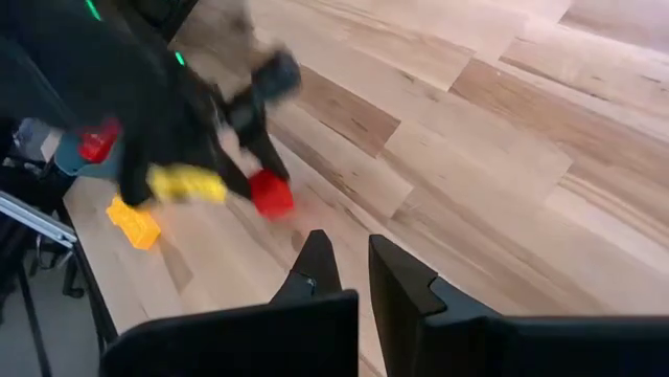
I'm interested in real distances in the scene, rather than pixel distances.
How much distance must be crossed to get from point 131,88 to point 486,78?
0.267 m

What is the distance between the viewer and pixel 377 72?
349 millimetres

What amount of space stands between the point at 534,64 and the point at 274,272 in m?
0.299

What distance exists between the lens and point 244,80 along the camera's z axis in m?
0.445

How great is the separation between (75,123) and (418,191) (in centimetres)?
23.9

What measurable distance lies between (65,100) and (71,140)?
43.7 cm

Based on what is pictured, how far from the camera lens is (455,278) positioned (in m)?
0.262

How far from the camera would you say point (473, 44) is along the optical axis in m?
0.309

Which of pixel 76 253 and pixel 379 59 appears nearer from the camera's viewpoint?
pixel 379 59

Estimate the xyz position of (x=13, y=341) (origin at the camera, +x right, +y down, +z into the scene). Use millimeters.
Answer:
(-2004, 928, 2065)

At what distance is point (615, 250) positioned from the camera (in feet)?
0.727

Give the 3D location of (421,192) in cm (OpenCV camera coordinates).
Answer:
(7.0, 0.2, 29.3)

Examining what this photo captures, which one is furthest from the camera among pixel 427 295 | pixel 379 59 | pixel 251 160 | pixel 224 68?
pixel 224 68

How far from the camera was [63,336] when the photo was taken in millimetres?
1842

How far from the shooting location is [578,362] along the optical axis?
40mm

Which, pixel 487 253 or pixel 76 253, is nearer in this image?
pixel 487 253

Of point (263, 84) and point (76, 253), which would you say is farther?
point (76, 253)

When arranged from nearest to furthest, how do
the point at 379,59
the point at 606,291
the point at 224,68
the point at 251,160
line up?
1. the point at 606,291
2. the point at 379,59
3. the point at 251,160
4. the point at 224,68

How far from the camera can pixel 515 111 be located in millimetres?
275

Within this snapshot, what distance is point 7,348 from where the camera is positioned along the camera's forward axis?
6.797ft

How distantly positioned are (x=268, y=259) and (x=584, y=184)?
280 mm

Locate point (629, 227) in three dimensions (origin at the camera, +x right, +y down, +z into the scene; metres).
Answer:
(0.190, 0.025, 0.221)

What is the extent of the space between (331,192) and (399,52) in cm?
15.7
